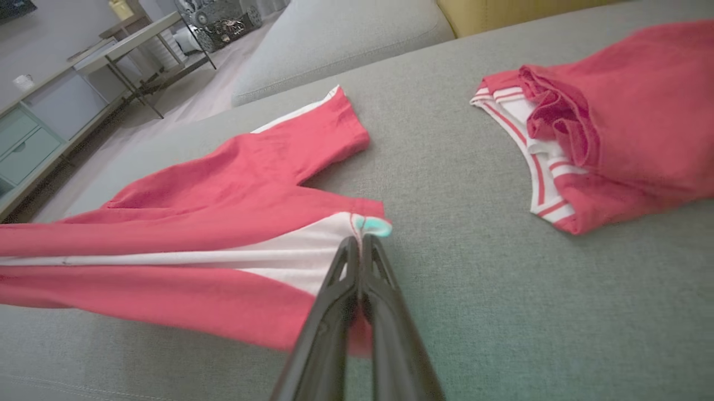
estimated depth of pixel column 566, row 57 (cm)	27.8
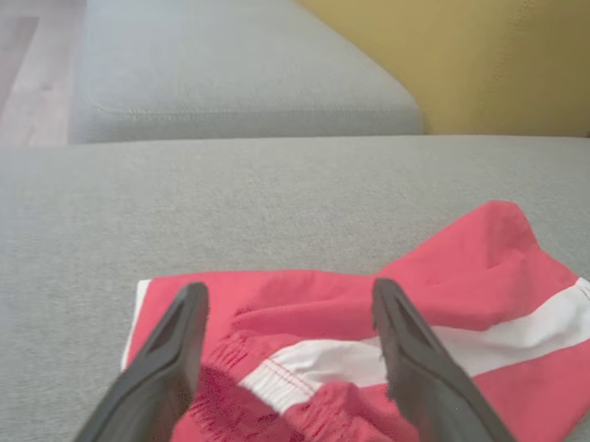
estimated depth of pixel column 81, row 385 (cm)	20.8
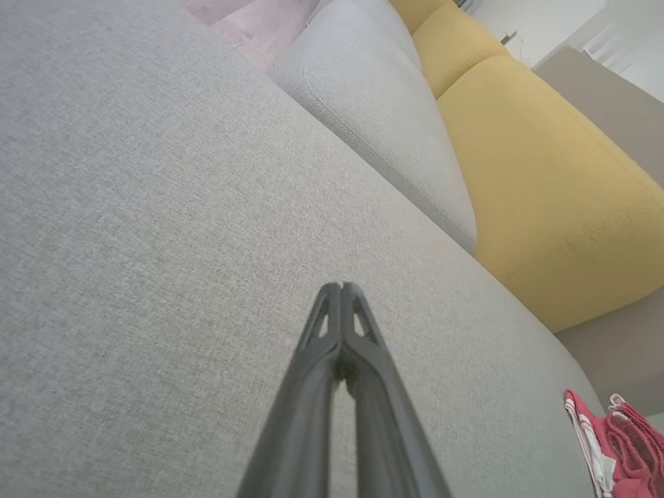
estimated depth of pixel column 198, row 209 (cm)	21.9
